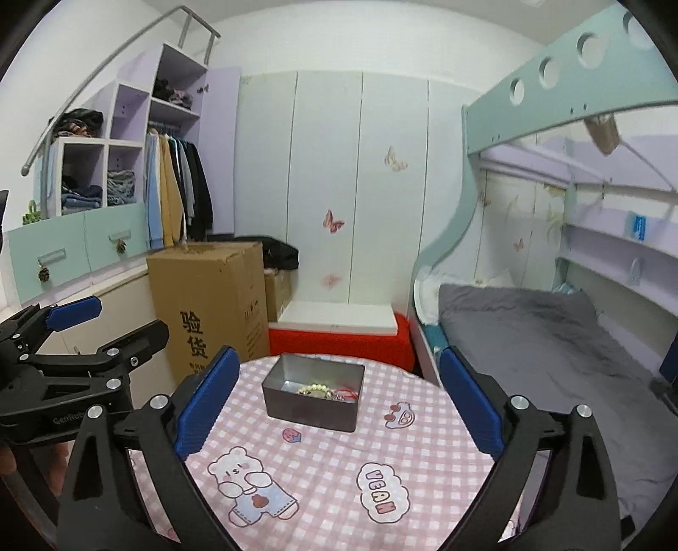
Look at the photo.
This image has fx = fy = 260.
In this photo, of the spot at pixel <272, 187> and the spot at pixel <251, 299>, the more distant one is the spot at pixel <272, 187>.
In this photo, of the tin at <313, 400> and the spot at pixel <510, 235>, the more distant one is the spot at pixel <510, 235>.
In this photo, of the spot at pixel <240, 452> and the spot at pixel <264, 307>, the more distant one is the spot at pixel <264, 307>.
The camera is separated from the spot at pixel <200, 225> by 1.3m.
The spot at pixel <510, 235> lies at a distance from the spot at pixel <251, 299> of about 1.5m.
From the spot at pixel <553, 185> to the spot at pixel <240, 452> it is 2.0m.
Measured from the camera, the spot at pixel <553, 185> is 1.2m away.
